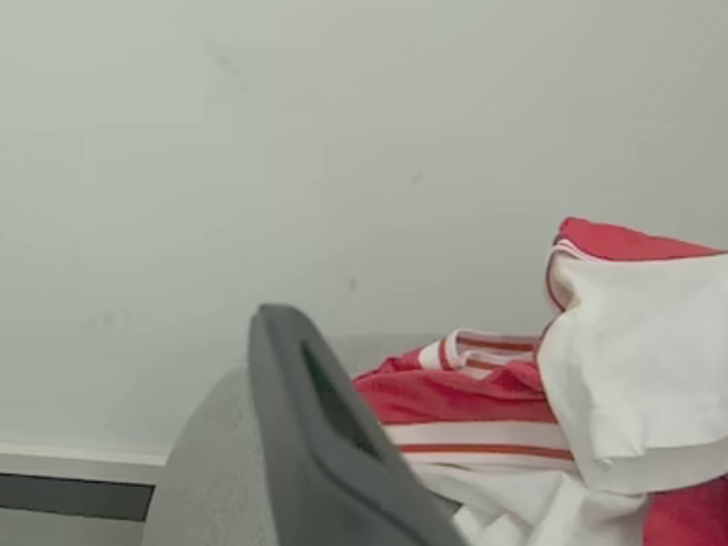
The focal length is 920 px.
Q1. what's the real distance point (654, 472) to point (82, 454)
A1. about 57.2 centimetres

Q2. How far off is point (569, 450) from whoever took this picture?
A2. about 37.2 centimetres

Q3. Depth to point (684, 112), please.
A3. about 77.1 centimetres

